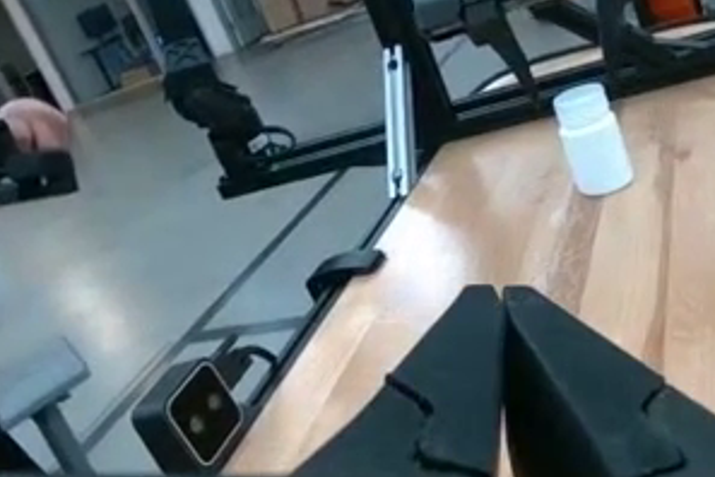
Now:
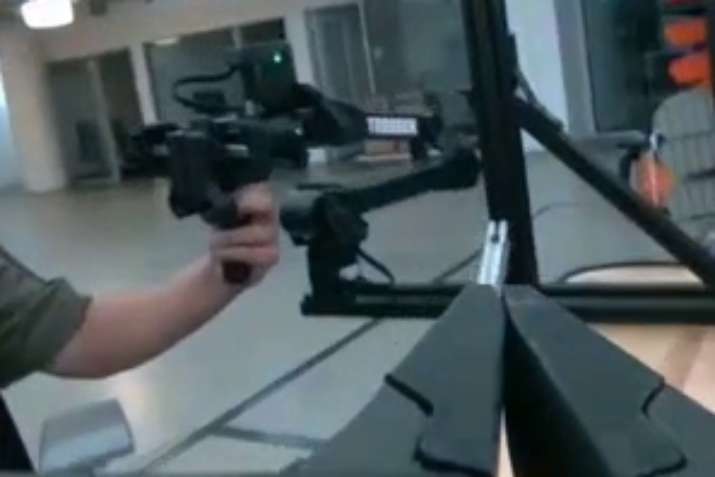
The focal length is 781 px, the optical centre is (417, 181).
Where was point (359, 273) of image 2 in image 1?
[268, 141]
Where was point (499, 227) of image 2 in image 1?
[394, 53]
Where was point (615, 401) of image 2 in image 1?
on the gripper
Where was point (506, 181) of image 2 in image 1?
[391, 2]
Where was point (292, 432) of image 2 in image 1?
[269, 319]
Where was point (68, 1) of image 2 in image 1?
out of view
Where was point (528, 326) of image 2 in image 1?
on the gripper
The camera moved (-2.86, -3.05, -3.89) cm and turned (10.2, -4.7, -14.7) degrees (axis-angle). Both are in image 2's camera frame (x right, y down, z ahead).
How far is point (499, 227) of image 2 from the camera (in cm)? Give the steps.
Match in image 1: (394, 53)
Lens distortion: small
Corrected for the turn = (394, 53) rotated by (-10.2, 4.7, 14.7) degrees = (473, 198)
Parallax in y = 198 - 227 = -29 px
Pixels from centre = 198 - 181 = 17 px
Depth = (focal length · move down - pixels from centre · move ahead) / parallax = (781 · (-3.05) - 17 · (-3.89)) / (-29) = (-2382.05 - (-66.13)) / (-29) = -2315.92 / (-29) = 79.9 cm
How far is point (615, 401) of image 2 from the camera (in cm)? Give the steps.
Match in image 1: it moves with the camera, so can't triangulate
Depth ≈ 7.0 cm
